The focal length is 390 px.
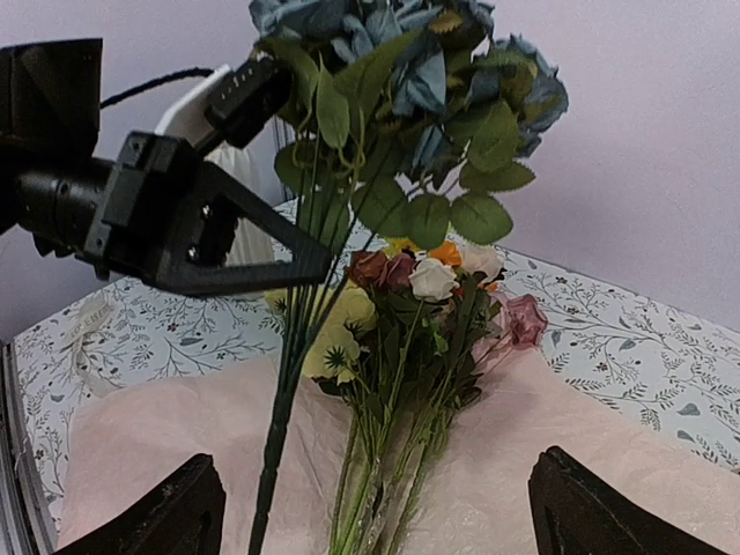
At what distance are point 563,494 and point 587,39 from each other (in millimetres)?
528

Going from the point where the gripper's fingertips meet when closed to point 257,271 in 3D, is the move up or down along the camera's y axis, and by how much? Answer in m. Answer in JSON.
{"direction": "up", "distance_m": 0.054}

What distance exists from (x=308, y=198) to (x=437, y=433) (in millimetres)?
224

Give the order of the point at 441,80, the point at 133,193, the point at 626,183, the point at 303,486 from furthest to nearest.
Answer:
the point at 626,183
the point at 303,486
the point at 441,80
the point at 133,193

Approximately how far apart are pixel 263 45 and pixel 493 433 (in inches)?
13.91

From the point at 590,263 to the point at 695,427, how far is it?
299mm

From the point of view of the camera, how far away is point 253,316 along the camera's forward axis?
0.51m

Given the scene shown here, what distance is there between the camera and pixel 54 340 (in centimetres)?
46.6

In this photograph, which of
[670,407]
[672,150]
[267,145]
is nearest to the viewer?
[670,407]

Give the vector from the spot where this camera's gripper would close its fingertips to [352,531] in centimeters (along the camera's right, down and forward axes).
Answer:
(-1.6, 13.8, 15.6)

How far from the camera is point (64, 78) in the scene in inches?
5.56

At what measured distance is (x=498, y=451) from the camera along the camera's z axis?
0.31 m

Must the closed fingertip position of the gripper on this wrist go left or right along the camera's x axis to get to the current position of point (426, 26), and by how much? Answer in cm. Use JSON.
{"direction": "right", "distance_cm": 3.0}

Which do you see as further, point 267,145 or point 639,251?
point 267,145

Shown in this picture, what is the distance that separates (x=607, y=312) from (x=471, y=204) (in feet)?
1.11

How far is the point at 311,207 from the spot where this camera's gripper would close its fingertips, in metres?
0.16

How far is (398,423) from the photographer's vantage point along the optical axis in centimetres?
32.1

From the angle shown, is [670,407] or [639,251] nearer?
[670,407]

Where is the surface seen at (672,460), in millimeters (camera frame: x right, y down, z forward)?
(281, 173, 265)

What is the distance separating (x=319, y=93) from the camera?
0.645ft

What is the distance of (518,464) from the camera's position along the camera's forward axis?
0.30m

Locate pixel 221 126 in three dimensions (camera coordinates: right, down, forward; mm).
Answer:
(-82, -81, 193)

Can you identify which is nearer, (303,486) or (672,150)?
(303,486)

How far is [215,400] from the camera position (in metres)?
0.38

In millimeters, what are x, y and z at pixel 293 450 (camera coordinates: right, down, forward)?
(-70, 155, 322)

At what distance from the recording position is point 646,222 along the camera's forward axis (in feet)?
1.45

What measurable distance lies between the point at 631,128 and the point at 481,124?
13.38 inches
